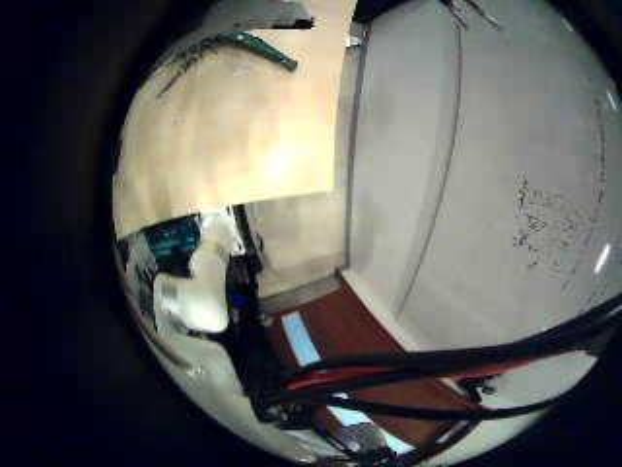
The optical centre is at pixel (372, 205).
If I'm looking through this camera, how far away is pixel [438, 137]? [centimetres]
58.9cm
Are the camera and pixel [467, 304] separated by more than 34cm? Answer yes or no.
Yes
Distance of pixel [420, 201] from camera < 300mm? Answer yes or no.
No
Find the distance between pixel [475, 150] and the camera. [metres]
0.472m
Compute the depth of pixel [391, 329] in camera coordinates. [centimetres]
100.4cm
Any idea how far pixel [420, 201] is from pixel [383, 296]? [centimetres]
95.2cm
